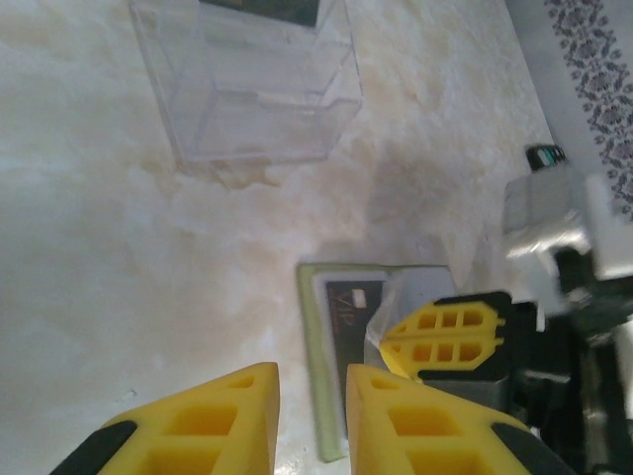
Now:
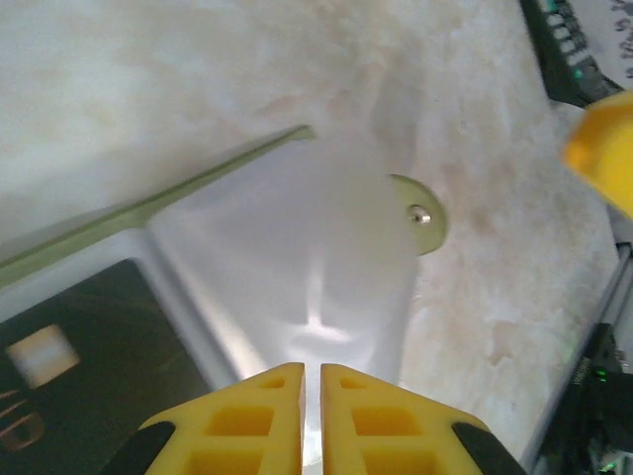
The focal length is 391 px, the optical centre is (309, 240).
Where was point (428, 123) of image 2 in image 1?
[463, 234]
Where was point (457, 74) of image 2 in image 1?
[482, 205]
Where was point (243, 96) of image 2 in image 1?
[367, 213]
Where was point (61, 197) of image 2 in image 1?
[298, 253]
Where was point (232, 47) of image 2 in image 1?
[362, 188]
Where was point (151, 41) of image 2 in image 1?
[331, 185]
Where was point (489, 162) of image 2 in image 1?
[505, 264]
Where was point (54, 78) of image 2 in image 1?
[298, 201]
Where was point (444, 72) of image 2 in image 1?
[473, 203]
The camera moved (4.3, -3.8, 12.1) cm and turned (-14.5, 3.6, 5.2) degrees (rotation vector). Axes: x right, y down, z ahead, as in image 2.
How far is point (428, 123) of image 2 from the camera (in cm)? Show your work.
Same point in image 1: (463, 234)
Lens distortion: small
With the camera's turn undone = (463, 234) rotated by (14.5, -3.6, -5.2) degrees = (435, 120)
Parallax in x = 435 - 428 = 7 px, too small to triangulate
Estimated depth ~ 22.9 cm
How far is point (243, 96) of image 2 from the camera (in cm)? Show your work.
Same point in image 1: (367, 213)
Lens distortion: small
With the camera's turn undone = (367, 213) rotated by (14.5, -3.6, -5.2) degrees = (337, 106)
Parallax in x = 337 - 243 = 94 px
Pixels from centre = 337 - 309 = 28 px
Depth = (focal length * move right - pixels from centre * move ahead) / parallax = (391 * 4.3 - 28 * 12.1) / 94 = (1681.3 - 338.8) / 94 = 1342.5 / 94 = 14.3 cm
